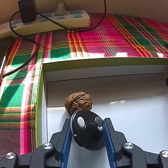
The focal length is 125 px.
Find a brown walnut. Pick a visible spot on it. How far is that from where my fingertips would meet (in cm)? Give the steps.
Where the fingertips would meet: pixel (87, 122), depth ≈ 13.1 cm
Brown walnut: pixel (78, 102), depth ≈ 12.5 cm
Forward = object depth − fingertip depth = 12.5 − 13.1 = -0.6 cm
Right of the fingertips ≈ -0.8 cm
Down from the fingertips ≈ -2.2 cm
Total distance = √(forward² + right² + down²) = √((-0.6)² + (-0.8)² + (-2.2)²) = 2.4 cm
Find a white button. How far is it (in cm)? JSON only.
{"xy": [87, 130], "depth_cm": 10.5}
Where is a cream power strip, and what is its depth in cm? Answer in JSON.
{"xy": [46, 23], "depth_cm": 25.3}
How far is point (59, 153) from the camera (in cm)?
7.0
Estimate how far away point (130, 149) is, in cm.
7.2
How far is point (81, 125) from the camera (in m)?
0.10
